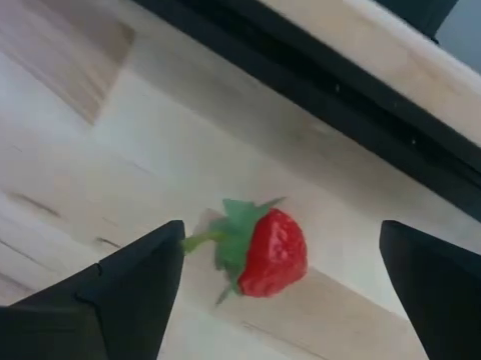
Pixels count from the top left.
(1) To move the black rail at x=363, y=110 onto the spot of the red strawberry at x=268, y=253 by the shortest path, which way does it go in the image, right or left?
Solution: left
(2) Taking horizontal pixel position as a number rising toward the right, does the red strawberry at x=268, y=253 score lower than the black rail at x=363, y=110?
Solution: yes
